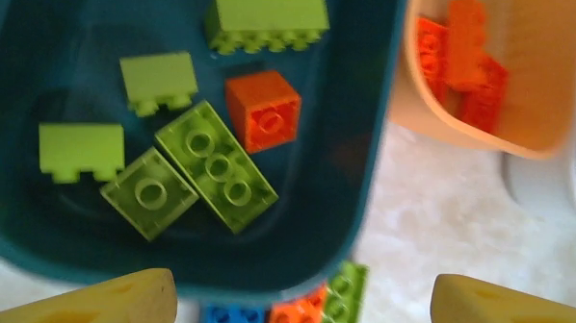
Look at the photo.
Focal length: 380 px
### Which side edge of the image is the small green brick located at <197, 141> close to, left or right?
left

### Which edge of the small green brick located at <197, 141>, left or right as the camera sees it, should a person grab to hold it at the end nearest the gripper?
right

